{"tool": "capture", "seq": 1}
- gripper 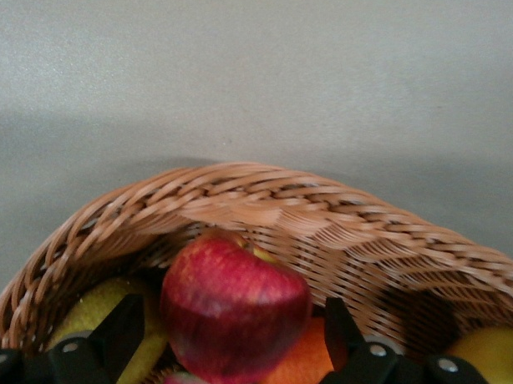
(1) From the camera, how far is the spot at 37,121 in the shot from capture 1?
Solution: 18.8 cm.
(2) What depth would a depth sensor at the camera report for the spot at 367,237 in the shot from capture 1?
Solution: Roughly 17.0 cm from the viewpoint.
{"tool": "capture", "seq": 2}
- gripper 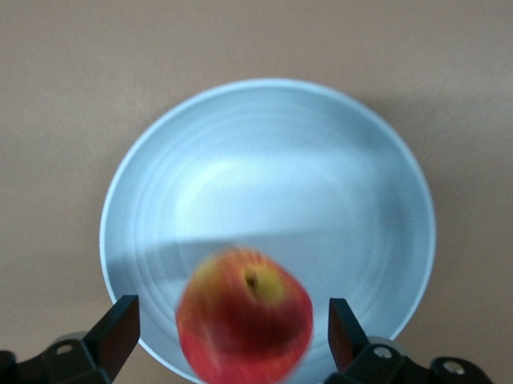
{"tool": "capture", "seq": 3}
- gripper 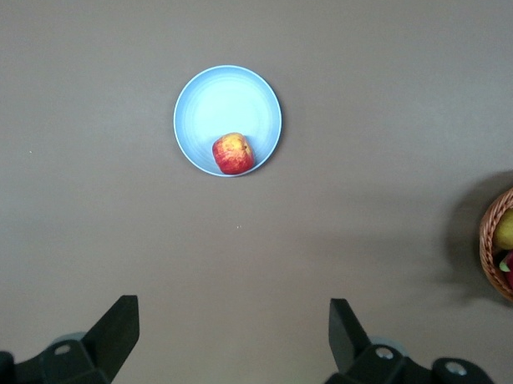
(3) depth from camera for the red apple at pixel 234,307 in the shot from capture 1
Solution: The depth is 13.3 cm.
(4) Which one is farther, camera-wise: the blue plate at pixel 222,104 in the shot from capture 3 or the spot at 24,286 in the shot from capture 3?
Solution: My answer is the spot at 24,286 in the shot from capture 3.
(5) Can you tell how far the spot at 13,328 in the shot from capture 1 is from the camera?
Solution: It's about 14.1 cm away.
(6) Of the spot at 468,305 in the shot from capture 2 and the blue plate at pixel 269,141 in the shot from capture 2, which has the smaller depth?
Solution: The blue plate at pixel 269,141 in the shot from capture 2, it seems.
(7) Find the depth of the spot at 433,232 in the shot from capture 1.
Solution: Roughly 14.9 cm from the viewpoint.
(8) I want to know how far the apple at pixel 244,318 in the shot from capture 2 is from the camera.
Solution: It's about 16.0 cm away.
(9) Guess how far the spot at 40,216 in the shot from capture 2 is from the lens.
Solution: 21.1 cm or so.
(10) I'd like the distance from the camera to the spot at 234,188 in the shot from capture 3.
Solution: It's about 63.1 cm away.
